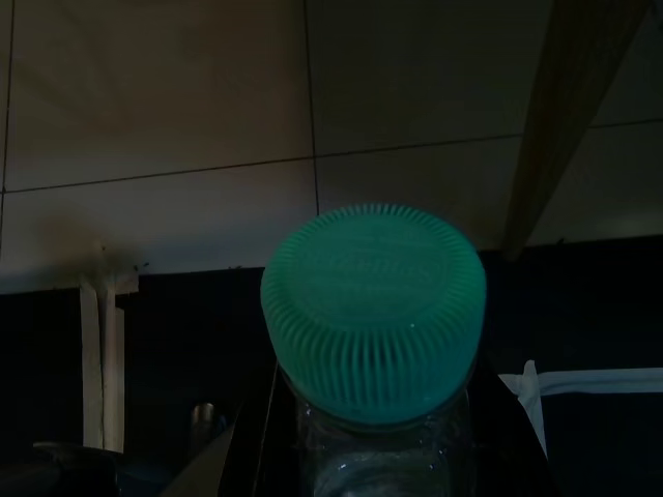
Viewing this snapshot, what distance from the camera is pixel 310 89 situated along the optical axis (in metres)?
0.704

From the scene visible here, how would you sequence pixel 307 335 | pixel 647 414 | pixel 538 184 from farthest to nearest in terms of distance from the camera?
pixel 647 414 → pixel 538 184 → pixel 307 335

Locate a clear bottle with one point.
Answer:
(369, 456)

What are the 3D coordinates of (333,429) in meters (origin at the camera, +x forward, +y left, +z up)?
(0.068, 0.000, -0.030)

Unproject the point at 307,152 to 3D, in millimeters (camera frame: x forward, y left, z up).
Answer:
(675, 42, 152)

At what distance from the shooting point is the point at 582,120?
28.7cm

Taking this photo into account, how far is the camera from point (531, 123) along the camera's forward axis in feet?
1.056

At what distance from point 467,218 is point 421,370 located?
58.4 centimetres

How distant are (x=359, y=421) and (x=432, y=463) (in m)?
0.017

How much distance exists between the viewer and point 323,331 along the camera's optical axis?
6.2cm

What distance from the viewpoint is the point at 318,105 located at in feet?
2.274

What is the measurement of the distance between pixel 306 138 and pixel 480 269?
25.24 inches

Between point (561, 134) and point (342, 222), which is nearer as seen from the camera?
point (342, 222)

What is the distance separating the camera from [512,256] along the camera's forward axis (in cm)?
57.4

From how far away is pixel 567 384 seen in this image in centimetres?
55.8

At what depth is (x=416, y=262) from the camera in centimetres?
6.9

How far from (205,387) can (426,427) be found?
62.3 cm

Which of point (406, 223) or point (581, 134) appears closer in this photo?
point (406, 223)
